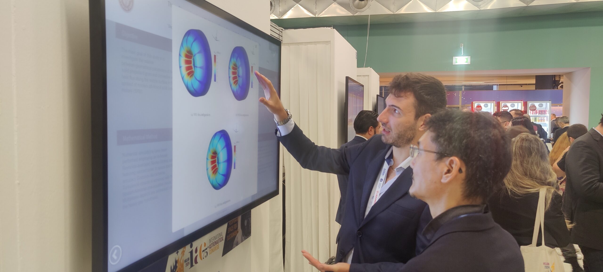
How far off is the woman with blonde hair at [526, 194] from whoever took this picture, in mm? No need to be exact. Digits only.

1894

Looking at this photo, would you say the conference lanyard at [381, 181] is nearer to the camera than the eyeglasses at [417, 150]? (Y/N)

N

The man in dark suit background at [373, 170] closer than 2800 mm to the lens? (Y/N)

Y

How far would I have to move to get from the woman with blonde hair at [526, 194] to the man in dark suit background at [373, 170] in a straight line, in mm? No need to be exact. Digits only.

781

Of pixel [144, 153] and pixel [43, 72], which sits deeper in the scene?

pixel [144, 153]

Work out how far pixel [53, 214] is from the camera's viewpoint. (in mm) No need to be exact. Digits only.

961

